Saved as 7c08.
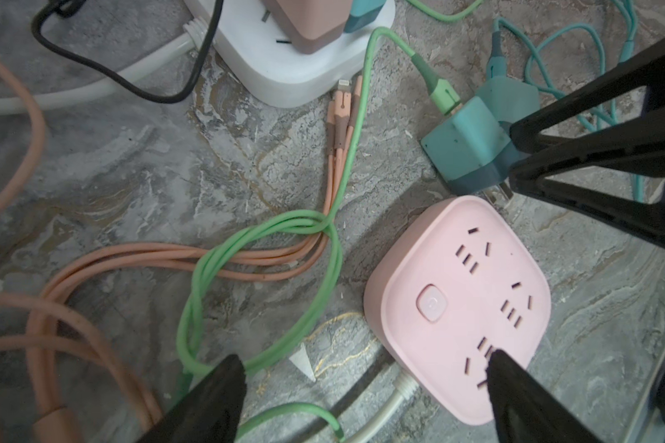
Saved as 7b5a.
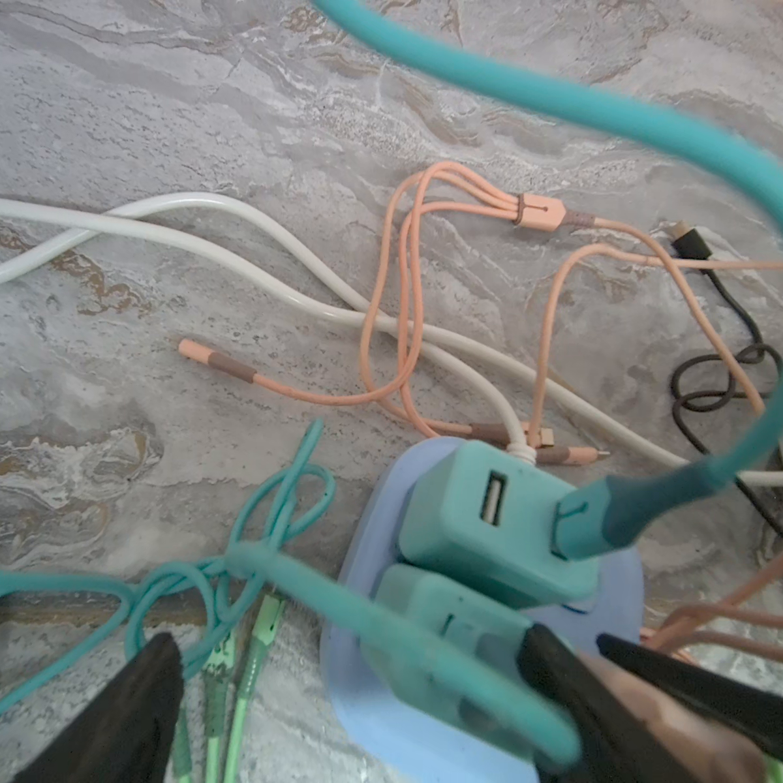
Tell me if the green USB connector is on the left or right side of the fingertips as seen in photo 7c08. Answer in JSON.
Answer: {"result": "right"}
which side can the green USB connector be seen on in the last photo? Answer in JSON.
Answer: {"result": "left"}
